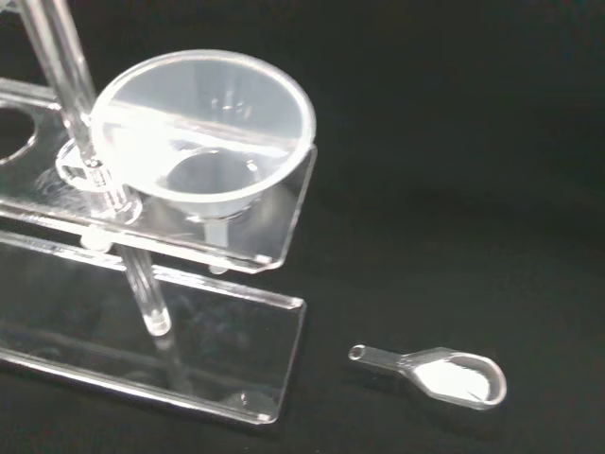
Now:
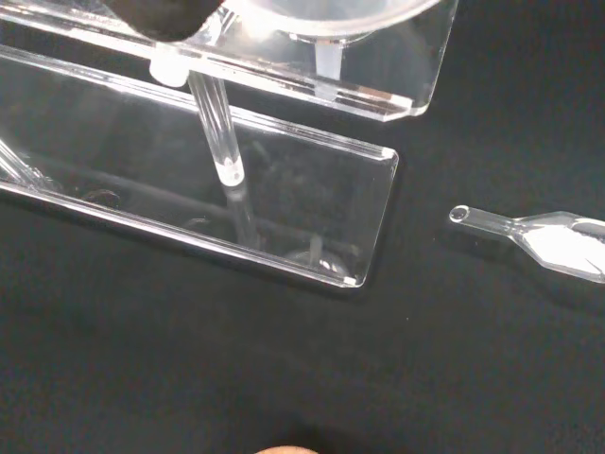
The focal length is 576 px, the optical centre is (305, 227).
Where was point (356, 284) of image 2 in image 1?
[269, 420]
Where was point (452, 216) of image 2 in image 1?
[352, 354]
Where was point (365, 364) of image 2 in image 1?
out of view
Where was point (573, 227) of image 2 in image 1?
[451, 361]
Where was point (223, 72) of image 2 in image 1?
[137, 242]
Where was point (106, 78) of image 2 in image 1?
[53, 247]
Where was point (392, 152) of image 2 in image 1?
[300, 301]
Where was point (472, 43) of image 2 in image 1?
[364, 211]
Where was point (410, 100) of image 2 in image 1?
[269, 258]
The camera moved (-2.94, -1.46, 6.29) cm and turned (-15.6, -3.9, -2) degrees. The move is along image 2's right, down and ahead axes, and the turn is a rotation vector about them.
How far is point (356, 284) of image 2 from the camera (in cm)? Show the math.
In image 1: (269, 420)
Lens distortion: small
Without the rotation = (269, 420) rotated by (15.6, 3.9, 2) degrees = (306, 256)
Disparity in x = 306 − 356 = -50 px
Pixels from centre = 306 − 305 = 1 px
Depth = (focal length × move right − pixels from centre × move ahead) / disparity = (576 × (-2.94) − 1 × 6.29) / (-50) = (-1693.44 − 6.29) / (-50) = -1699.73 / (-50) = 34.0 cm
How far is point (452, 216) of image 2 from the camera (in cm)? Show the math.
In image 1: (352, 354)
Lens distortion: small
Without the rotation = (352, 354) rotated by (15.6, 3.9, 2) degrees = (389, 198)
Disparity in x = 389 − 452 = -63 px
Pixels from centre = 389 − 305 = 84 px
Depth = (focal length × move right − pixels from centre × move ahead) / disparity = (576 × (-2.94) − 84 × 6.29) / (-63) = (-1693.44 − 528.36) / (-63) = -2221.8 / (-63) = 35.3 cm
